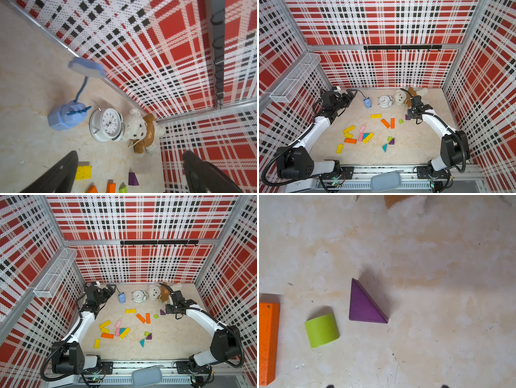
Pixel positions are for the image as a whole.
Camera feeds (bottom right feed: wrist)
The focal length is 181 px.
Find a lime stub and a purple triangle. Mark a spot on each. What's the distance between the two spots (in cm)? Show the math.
Lime stub: pixel (322, 330), depth ≈ 20.9 cm
Purple triangle: pixel (364, 305), depth ≈ 19.4 cm
Offset in the image plane ≈ 5.7 cm
Depth offset = 20.9 - 19.4 = 1.5 cm
Straight-line distance = sqrt(offset in the image plane^2 + depth offset^2) = sqrt(5.7^2 + 1.5^2) = 5.9 cm
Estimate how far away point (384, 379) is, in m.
0.219
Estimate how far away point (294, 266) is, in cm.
22.8
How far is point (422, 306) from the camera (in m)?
0.221
